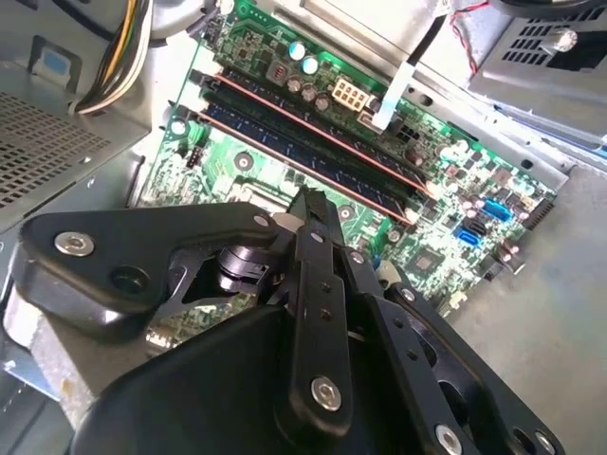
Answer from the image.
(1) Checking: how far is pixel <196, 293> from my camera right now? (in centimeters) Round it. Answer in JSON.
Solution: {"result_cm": 10}
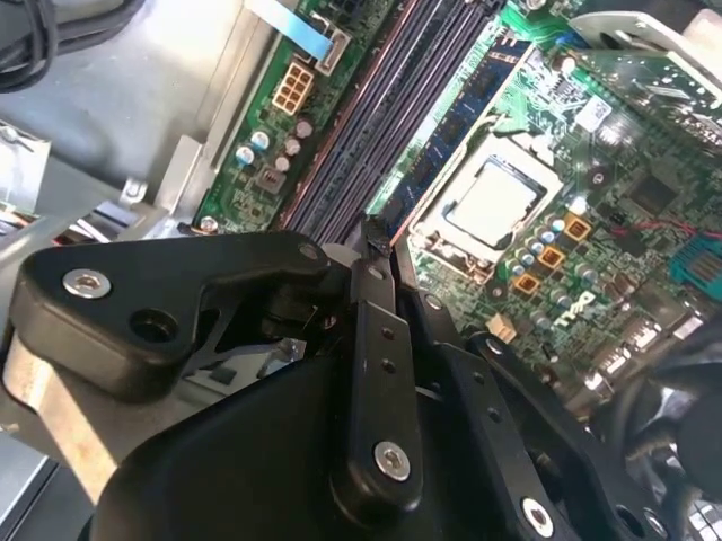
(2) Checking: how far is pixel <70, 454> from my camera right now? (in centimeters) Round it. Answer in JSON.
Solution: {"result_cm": 6}
